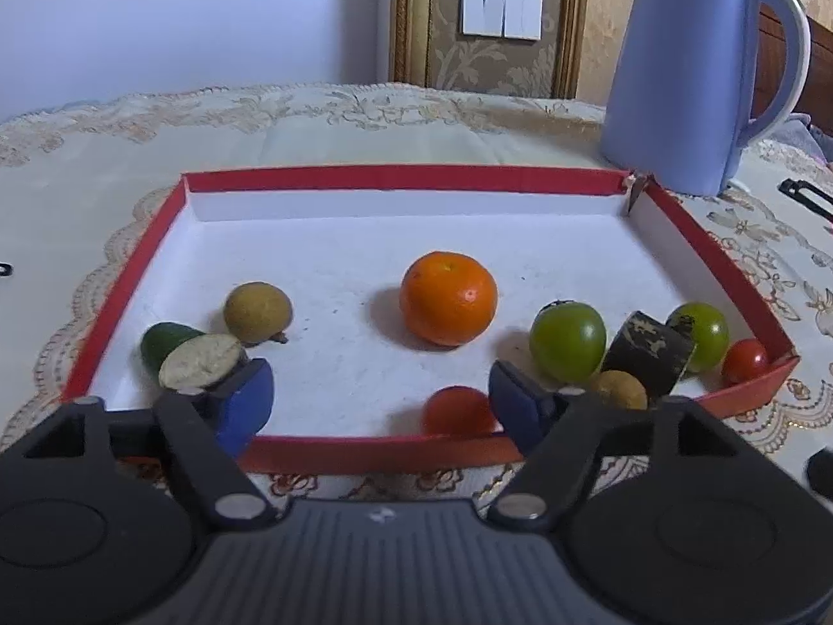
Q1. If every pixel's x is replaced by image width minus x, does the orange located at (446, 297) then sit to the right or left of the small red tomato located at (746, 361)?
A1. right

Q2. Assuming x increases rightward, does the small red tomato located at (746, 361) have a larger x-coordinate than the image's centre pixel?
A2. yes

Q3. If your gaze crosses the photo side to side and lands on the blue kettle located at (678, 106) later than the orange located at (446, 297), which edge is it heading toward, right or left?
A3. right

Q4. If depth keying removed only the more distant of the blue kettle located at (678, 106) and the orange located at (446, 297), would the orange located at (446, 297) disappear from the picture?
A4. no

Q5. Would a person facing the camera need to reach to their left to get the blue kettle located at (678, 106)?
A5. yes

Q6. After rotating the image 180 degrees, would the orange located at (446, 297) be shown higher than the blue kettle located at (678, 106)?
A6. yes

